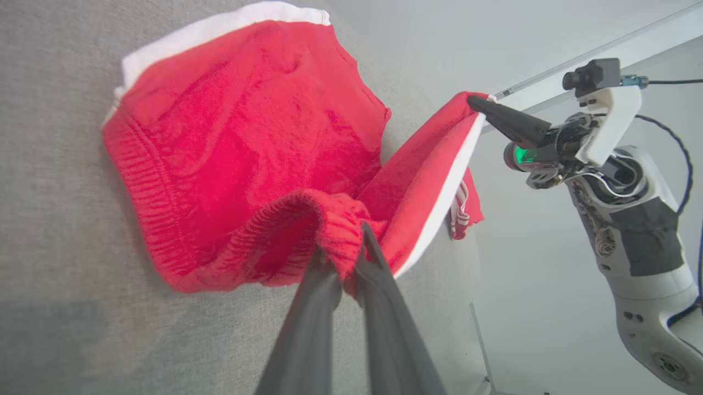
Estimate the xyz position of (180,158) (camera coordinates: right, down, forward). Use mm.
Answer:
(-98, -29, 154)

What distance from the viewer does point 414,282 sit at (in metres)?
0.36

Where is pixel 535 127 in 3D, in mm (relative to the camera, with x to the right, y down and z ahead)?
(170, -76, 246)

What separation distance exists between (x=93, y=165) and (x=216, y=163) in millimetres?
60

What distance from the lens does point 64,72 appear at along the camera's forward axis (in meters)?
0.12

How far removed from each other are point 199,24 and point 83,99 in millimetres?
106

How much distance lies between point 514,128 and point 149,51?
0.952 ft

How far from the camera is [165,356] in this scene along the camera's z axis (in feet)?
0.45

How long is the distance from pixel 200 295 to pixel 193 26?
18.8 centimetres

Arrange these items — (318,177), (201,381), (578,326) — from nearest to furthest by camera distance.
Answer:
(201,381)
(318,177)
(578,326)

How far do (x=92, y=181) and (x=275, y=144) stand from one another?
0.11m

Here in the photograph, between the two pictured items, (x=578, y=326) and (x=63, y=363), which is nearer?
(x=63, y=363)

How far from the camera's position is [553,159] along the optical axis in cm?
24.2

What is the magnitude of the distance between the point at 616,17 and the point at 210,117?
138.2cm

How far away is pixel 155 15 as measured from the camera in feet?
0.56

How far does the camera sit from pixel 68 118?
0.12m

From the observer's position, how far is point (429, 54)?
0.89 m

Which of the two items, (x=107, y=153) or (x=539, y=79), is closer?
(x=107, y=153)

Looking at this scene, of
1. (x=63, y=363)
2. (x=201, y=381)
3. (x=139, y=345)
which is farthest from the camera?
(x=201, y=381)

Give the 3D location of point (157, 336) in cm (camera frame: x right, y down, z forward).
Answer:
(-9.9, 6.5, 13.5)

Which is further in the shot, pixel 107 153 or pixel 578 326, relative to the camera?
pixel 578 326

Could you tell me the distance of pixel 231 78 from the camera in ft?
0.63

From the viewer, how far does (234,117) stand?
188mm
